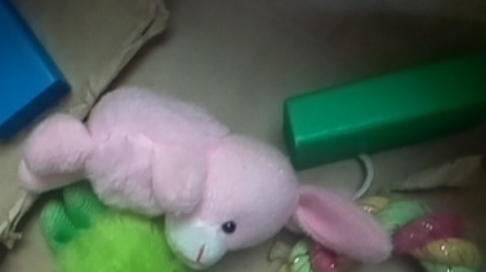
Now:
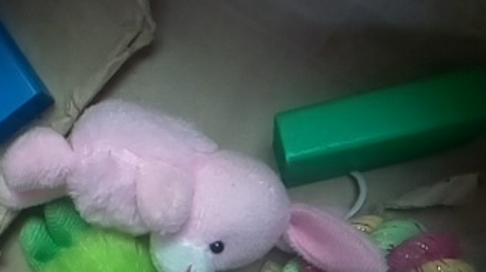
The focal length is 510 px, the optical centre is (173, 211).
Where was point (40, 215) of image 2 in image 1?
[59, 198]
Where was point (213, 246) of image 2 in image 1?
[225, 226]
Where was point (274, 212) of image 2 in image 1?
[284, 194]
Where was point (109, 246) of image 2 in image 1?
[126, 227]
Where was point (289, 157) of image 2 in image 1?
[298, 140]
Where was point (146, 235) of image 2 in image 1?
[161, 217]
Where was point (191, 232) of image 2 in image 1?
[204, 213]
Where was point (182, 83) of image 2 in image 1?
[194, 70]
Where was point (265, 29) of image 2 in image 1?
[275, 16]
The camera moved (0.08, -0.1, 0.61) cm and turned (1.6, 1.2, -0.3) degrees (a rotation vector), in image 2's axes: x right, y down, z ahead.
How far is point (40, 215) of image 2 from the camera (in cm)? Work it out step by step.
Match in image 1: (59, 198)
Lens distortion: small
Corrected for the turn = (59, 198) rotated by (-1.6, -1.2, 0.3) degrees = (48, 212)
Parallax in x = 48 − 40 = 8 px, too small to triangulate
Depth ≈ 15.3 cm
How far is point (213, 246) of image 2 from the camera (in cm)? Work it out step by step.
Match in image 1: (225, 226)
Lens distortion: small
Corrected for the turn = (225, 226) rotated by (-1.6, -1.2, 0.3) degrees = (214, 240)
Parallax in y = 240 − 246 = -6 px, too small to triangulate
Depth ≈ 12.8 cm
